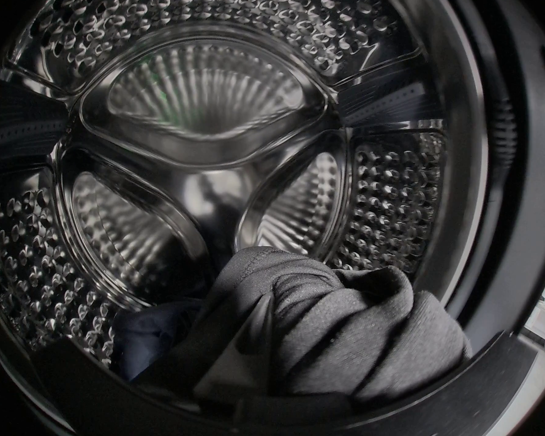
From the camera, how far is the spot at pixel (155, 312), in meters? It's 0.122 m away.
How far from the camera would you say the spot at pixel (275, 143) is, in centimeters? About 20.3 cm.
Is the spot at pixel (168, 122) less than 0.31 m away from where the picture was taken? yes
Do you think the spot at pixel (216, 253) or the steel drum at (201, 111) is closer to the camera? Closer: the steel drum at (201, 111)
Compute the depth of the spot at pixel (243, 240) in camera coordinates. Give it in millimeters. Around 217 mm.
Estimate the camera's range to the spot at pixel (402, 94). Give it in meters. It's about 0.112 m away.
